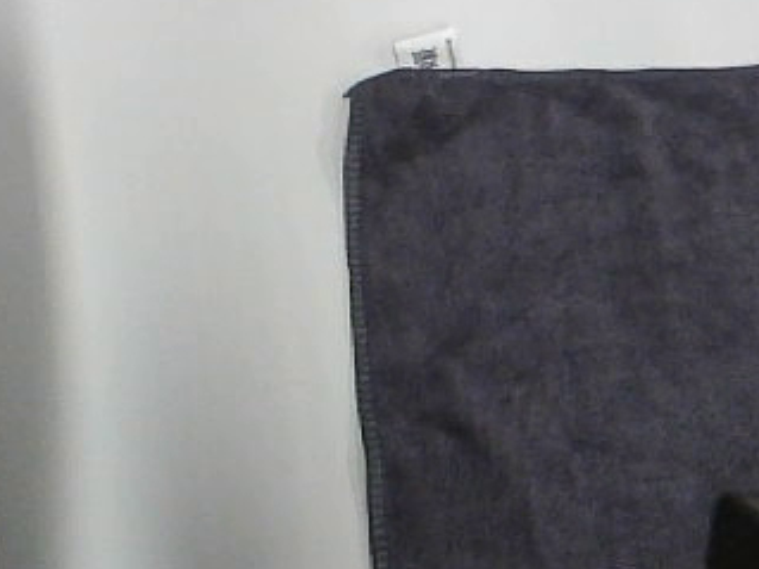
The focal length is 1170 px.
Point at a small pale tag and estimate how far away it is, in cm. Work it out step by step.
Position in the image: (431, 51)
Opposite edges: (396, 48), (455, 48)
Size in pixels = 455 - 396 = 59 px
Actual size ~ 2.4 cm
Distance = focal length * actual size / size in pixels = 1170 * 2.4 / 59 = 47.6 cm
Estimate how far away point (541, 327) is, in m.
0.441
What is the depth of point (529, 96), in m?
0.471
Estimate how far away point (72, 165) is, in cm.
44.0
